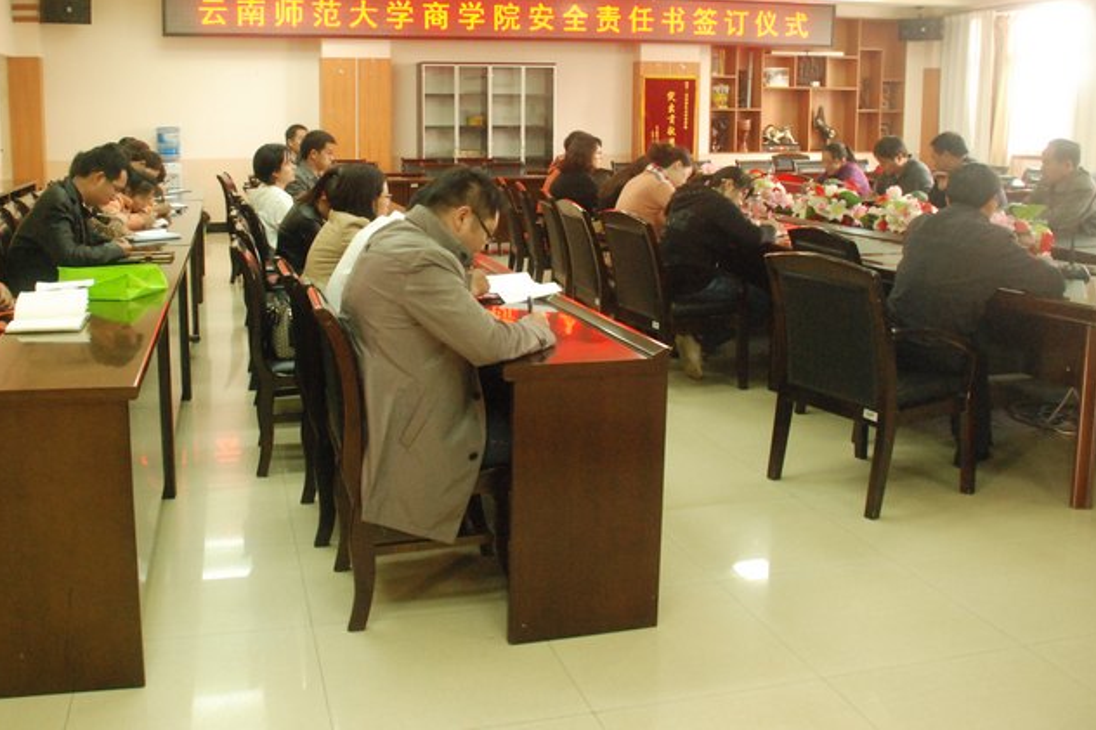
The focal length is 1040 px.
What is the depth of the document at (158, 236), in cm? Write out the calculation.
Edge pixels: (128, 238), (180, 234)
Actual span ≈ 28.0 cm
Span in pixels = √((180 − 128)² + (238 − 234)²) = 52 px
Depth = focal length × actual span / span in pixels = 1040 × 28.0 / 52 = 560.0 cm
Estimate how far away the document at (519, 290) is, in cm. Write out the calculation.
Edge pixels: (487, 289), (562, 289)
Actual span ≈ 27.6 cm
Span in pixels = 562 − 487 = 75 px
Depth = focal length × actual span / span in pixels = 1040 × 27.6 / 75 = 382.7 cm
